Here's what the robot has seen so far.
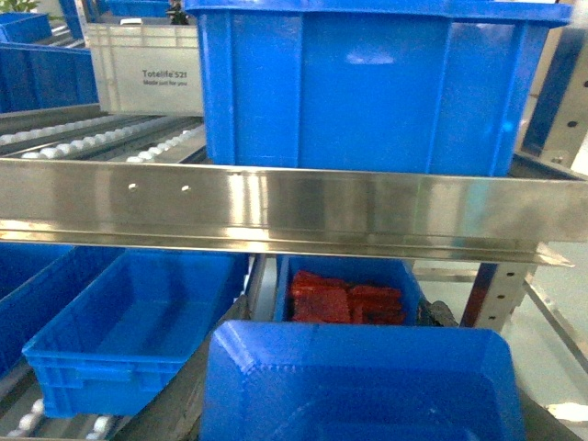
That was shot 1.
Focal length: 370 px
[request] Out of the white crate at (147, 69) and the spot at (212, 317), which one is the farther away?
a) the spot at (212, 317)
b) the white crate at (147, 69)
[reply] b)
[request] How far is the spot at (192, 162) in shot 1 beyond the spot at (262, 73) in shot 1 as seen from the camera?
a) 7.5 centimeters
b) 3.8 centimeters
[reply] a)
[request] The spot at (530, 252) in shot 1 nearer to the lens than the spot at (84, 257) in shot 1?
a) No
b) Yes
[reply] b)
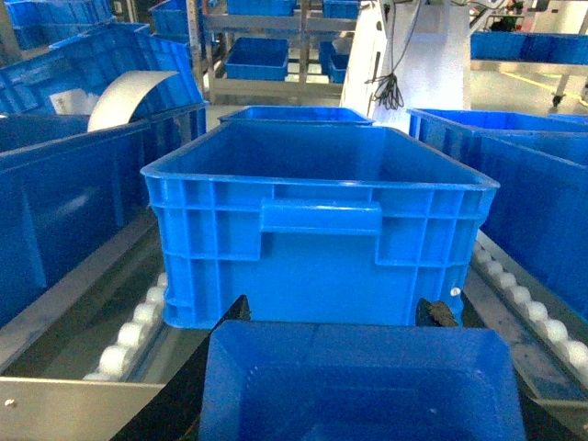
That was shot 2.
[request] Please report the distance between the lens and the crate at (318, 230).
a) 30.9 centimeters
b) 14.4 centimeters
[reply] a)
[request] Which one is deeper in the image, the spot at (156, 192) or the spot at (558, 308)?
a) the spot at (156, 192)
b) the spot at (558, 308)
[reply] b)
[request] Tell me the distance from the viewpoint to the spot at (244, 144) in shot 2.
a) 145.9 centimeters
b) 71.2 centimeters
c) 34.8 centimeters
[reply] b)
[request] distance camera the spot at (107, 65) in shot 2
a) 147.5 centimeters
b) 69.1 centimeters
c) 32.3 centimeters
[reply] b)
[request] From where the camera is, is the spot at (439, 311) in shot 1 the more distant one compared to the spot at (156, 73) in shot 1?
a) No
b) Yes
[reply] a)
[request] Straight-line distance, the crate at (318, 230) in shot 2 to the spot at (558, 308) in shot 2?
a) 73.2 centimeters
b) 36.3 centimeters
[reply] b)
